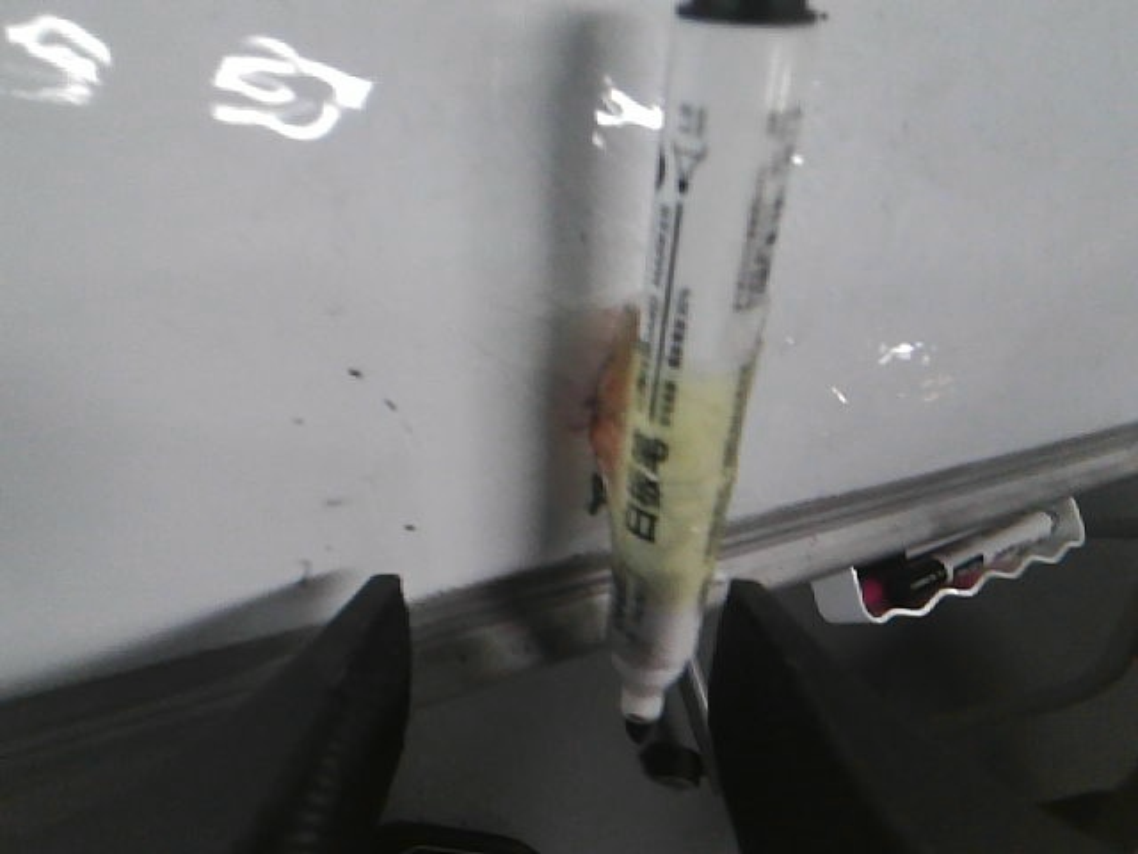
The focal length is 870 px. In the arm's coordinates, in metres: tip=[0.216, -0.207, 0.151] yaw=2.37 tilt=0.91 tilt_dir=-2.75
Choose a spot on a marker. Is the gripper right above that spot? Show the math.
Marker: at (665, 449)
Going straight down, the gripper lands at: (426, 683)
Error right in the image ≈ 0.017 m
Error up in the image ≈ 0.032 m
Image right, in the arm's axes = (cos(yaw), sin(yaw)) = (cos(2.37), sin(2.37)) = (-0.717, 0.697)
Image up, in the arm's axes = (-sin(yaw), cos(yaw)) = (-0.697, -0.717)
Move = error right × image right + error up × image up = 0.017 × (-0.717, 0.697) + 0.032 × (-0.697, -0.717) = (-0.034, -0.011) m
Target = tip + move = (0.216, -0.207) + (-0.034, -0.011) = (0.182, -0.218) m
Distance to move = √((-0.034)² + (-0.011)²) = 0.036 m
Lined up (within 0.02 m)? 0.036 ≥ 0.02, so no
